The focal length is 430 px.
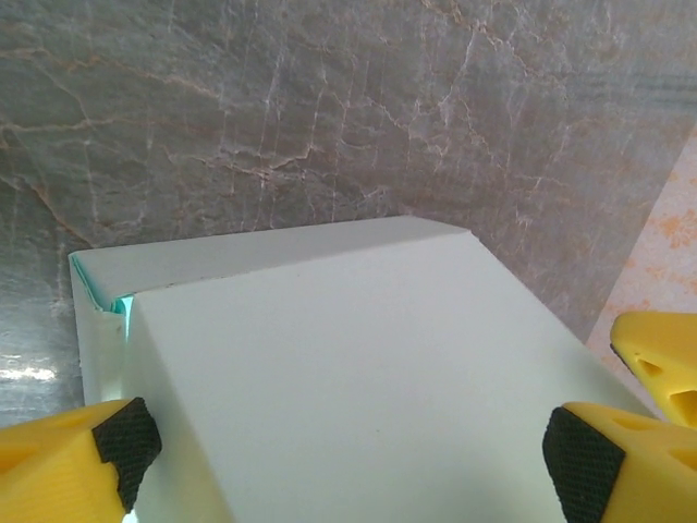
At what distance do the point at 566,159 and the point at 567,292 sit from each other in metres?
0.175

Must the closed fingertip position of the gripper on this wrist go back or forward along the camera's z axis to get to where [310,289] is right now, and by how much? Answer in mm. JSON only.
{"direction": "forward", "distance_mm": 30}

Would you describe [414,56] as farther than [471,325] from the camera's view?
Yes

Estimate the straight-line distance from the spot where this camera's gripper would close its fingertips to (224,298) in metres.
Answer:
0.044

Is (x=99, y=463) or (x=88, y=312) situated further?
(x=88, y=312)

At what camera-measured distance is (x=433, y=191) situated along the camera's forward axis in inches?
9.09

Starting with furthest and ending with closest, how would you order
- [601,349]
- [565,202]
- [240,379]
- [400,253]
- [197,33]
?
1. [601,349]
2. [565,202]
3. [400,253]
4. [197,33]
5. [240,379]

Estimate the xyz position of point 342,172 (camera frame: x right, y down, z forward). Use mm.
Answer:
(0, -38, 183)

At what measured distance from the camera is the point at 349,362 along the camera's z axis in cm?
10.9

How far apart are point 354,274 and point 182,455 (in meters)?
0.071

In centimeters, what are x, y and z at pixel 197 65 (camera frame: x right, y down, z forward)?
(-4.4, -6.0, 12.9)

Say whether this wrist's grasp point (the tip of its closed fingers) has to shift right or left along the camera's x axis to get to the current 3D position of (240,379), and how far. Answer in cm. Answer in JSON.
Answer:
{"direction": "left", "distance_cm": 2.4}

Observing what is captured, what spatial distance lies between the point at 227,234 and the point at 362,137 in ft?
0.236

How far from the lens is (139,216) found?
0.133 m

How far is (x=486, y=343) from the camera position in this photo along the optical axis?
0.136 m

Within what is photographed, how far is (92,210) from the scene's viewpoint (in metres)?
0.124

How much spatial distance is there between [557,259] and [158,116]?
368mm

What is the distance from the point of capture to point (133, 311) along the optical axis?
102 millimetres

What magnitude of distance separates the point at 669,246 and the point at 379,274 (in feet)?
2.117

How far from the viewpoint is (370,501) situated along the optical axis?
8.5 cm

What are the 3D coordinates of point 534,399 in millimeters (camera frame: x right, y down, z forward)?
(57, 41, 126)

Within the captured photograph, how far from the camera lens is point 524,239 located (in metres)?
0.329

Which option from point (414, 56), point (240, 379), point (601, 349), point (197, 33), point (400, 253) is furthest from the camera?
point (601, 349)

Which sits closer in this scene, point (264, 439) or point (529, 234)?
point (264, 439)

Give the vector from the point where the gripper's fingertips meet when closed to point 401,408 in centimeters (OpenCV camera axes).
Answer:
(1.3, 0.1, 1.1)

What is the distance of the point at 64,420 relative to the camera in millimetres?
79
